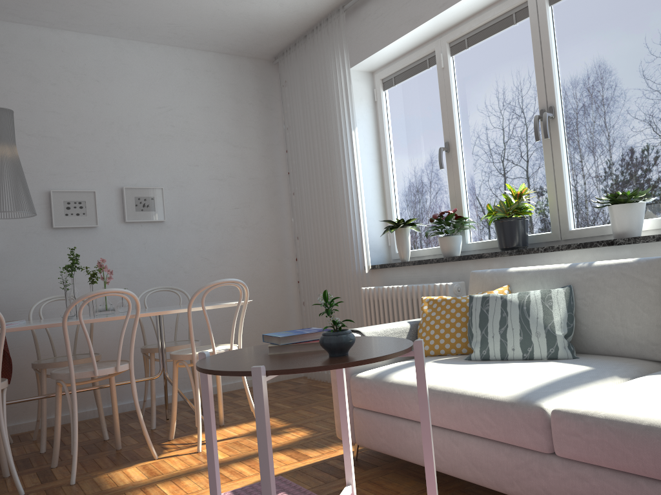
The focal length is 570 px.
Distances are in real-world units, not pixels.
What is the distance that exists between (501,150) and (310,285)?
6.65 ft

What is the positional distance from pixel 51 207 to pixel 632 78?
12.4ft

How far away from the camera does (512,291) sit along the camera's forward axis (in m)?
2.75

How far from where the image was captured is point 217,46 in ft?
15.9

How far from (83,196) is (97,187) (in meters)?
0.15

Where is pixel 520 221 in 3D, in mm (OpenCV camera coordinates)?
(1064, -202, 3203)

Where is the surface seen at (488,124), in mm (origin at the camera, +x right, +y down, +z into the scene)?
(998, -842, 3605)

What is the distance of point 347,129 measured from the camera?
4.28 m

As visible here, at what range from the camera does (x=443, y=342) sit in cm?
267

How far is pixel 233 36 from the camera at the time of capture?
4.68 m

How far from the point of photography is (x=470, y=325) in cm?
254

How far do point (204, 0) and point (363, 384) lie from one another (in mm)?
3020

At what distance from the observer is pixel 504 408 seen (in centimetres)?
186

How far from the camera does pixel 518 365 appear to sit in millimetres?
2234

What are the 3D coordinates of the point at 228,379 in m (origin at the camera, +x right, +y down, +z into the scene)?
(-0.86, 1.02, 4.80)

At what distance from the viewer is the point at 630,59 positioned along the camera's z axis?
9.32 ft

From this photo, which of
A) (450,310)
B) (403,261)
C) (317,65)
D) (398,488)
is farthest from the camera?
(317,65)

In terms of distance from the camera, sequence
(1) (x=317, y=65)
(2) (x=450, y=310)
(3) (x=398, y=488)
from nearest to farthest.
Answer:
(3) (x=398, y=488)
(2) (x=450, y=310)
(1) (x=317, y=65)

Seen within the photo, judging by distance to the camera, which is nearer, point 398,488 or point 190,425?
point 398,488

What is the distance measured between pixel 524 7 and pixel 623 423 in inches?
103

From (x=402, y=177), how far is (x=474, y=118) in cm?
79

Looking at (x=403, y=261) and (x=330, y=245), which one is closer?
(x=403, y=261)

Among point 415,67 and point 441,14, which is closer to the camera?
point 441,14
